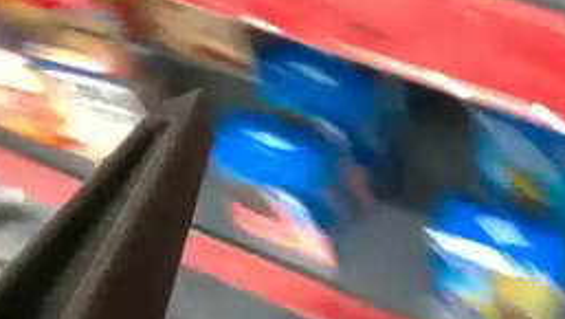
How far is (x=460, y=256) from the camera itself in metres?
0.515

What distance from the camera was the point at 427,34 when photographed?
0.269 m

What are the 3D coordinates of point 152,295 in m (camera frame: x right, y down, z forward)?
(-0.017, 0.019, 0.105)

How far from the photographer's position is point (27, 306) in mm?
91

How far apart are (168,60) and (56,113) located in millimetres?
139

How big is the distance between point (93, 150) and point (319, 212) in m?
0.255

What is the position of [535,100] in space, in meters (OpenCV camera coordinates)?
(0.094, -0.022, 0.257)

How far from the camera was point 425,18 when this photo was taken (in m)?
0.266

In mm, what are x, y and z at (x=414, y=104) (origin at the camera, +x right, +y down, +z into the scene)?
(136, -57, 732)

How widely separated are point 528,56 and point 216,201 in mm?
466

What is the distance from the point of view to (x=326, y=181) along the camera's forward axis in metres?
0.588

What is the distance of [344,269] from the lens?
65.9 centimetres

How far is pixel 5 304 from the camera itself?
0.293 ft

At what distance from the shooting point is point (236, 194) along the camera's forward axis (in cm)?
62.7

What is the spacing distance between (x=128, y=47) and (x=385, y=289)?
299mm

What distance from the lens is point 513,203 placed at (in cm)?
61.3
